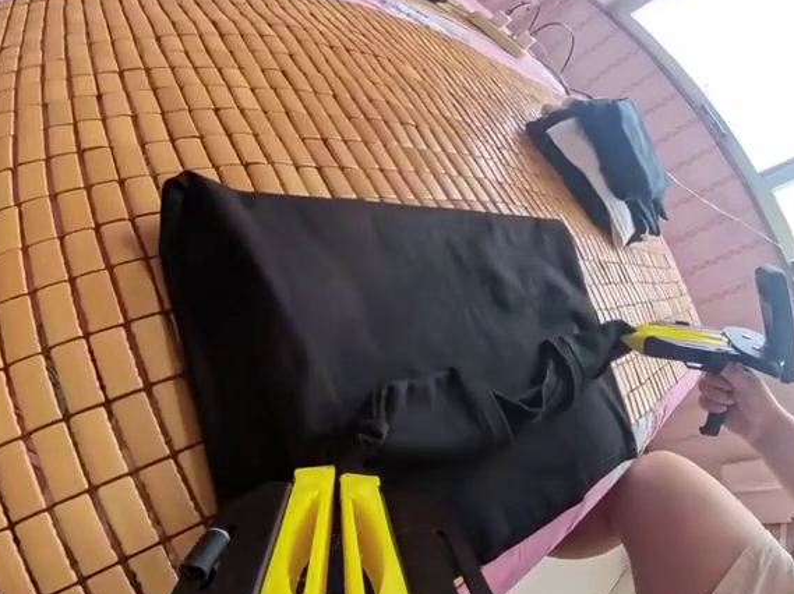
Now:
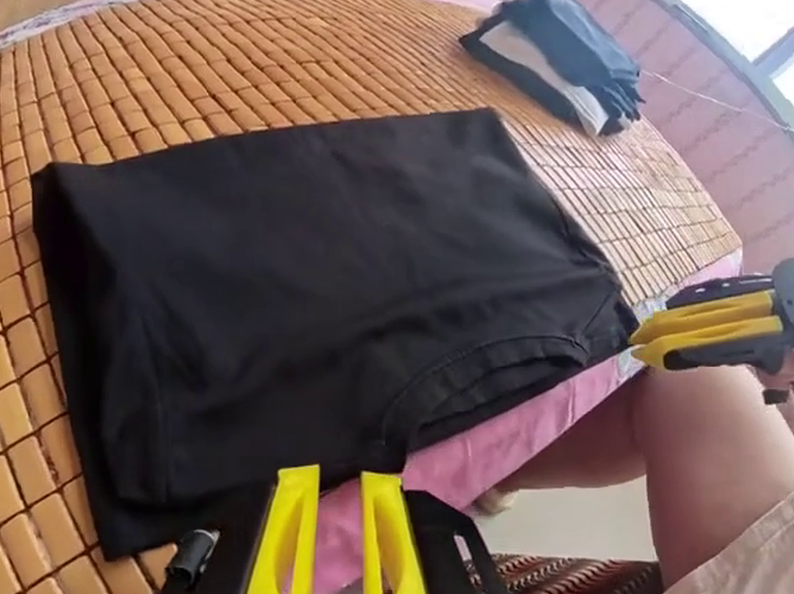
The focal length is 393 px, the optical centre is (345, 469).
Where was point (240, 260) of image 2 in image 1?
[384, 366]
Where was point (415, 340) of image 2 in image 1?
[506, 466]
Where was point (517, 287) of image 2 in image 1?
[569, 414]
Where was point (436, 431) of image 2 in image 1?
[509, 543]
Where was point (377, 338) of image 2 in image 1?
[483, 463]
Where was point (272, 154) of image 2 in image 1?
[401, 234]
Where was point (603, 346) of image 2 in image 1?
[612, 462]
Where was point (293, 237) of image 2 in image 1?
[425, 348]
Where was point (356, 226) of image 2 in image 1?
[469, 342]
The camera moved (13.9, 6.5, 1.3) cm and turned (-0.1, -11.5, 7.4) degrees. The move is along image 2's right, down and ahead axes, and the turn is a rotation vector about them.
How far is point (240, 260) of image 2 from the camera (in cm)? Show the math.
Match in image 1: (384, 366)
Lens distortion: too large to triangulate
Depth by eye: about 23.9 cm
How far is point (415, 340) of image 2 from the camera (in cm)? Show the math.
Match in image 1: (506, 466)
Lens distortion: small
Corrected for the turn = (506, 466) rotated by (0.1, 11.5, -7.4) degrees = (606, 436)
Parallax in x = 606 - 415 = 191 px
Pixels from centre = 606 - 345 = 261 px
Depth = (focal length * move right - pixels from centre * move ahead) / parallax = (393 * 13.9 - 261 * 1.3) / 191 = (5462.7 - 339.3) / 191 = 5123.4 / 191 = 26.8 cm
